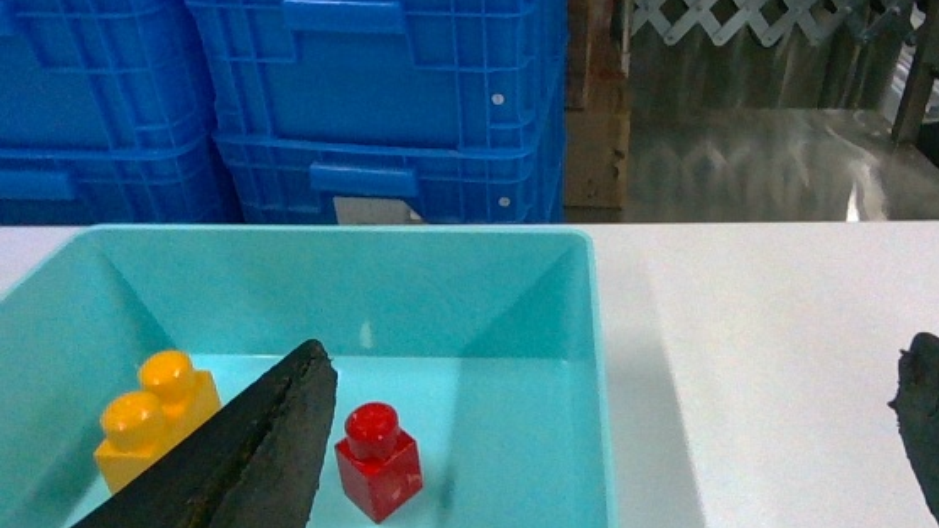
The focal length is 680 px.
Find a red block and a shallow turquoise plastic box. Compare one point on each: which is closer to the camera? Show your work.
Red block: at (377, 451), depth ~ 33.6 cm
Shallow turquoise plastic box: at (466, 329), depth ~ 44.1 cm
Depths: 33.6 < 44.1
Closer to the camera: red block
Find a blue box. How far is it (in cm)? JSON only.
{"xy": [417, 63], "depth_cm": 59.9}
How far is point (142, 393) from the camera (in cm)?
34.8
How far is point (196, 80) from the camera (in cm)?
64.1
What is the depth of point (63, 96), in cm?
60.2
